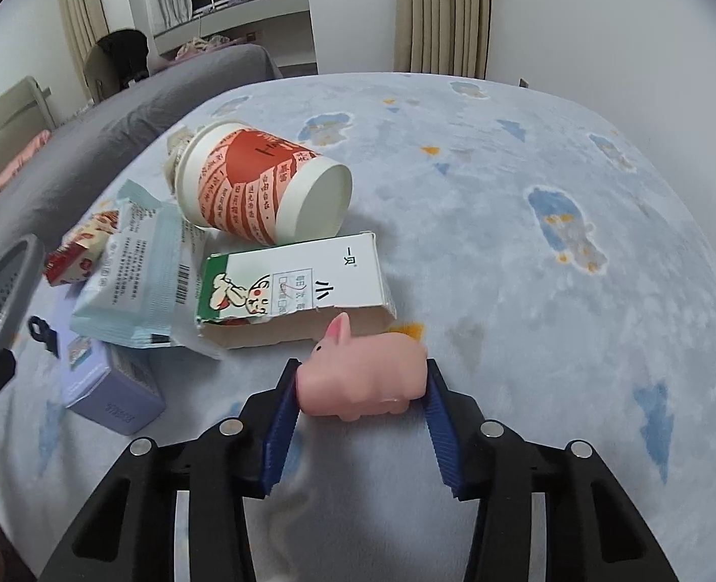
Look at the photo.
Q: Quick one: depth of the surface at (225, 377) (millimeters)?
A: 131 mm
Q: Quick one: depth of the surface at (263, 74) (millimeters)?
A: 925 mm
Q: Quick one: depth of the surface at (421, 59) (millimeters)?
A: 1410 mm
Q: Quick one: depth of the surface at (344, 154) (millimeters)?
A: 240 mm
